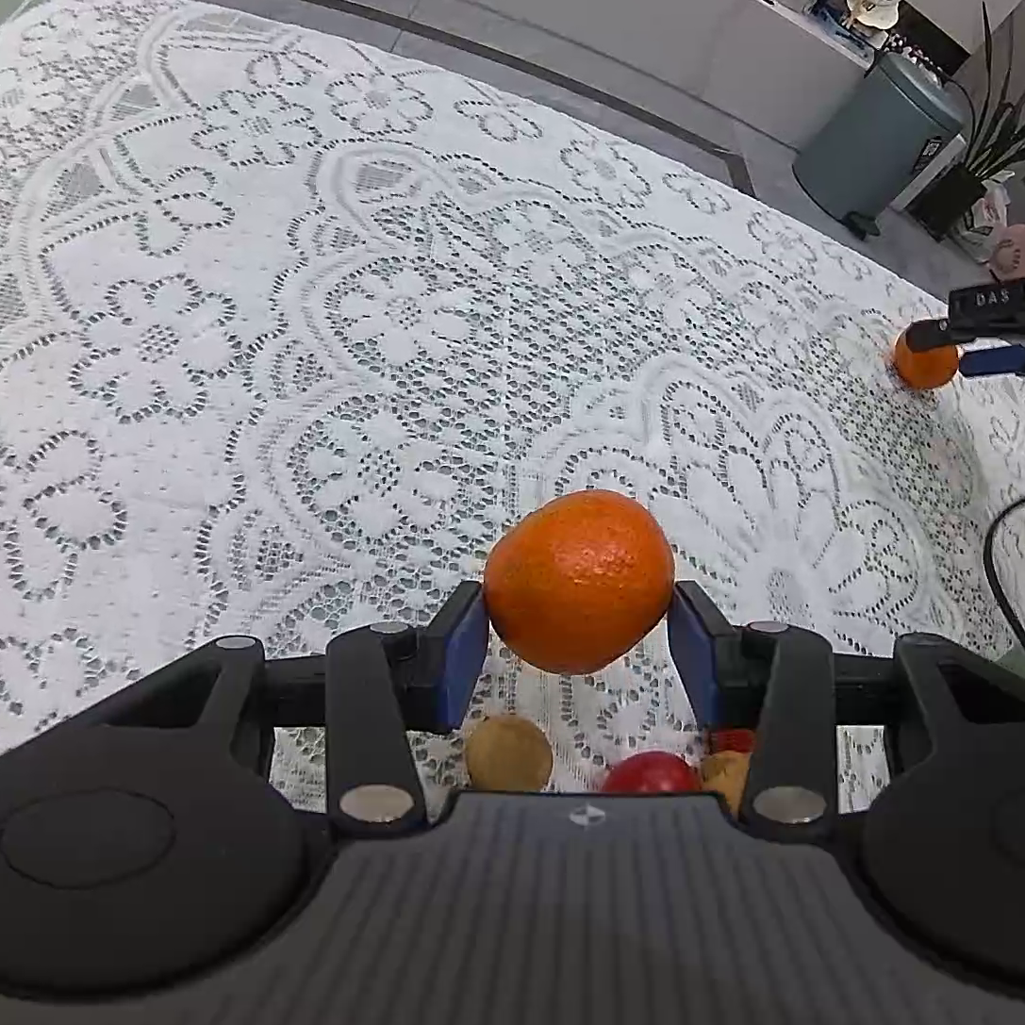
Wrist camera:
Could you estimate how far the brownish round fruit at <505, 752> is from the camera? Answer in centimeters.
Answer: About 18.3 cm.
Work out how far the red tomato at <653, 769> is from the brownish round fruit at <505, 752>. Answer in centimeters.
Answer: About 4.8 cm.
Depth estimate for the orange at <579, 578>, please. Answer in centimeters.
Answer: About 13.5 cm.
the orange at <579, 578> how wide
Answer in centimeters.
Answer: About 4.0 cm.
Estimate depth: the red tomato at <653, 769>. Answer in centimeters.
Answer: About 19.9 cm.
